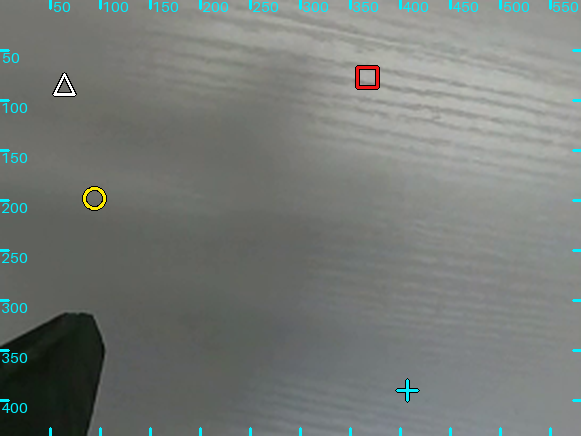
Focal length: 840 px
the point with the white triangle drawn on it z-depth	25cm
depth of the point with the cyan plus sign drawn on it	27cm
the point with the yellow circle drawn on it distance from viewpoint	26cm
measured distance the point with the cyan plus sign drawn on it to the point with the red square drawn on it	10cm
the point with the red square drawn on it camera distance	25cm
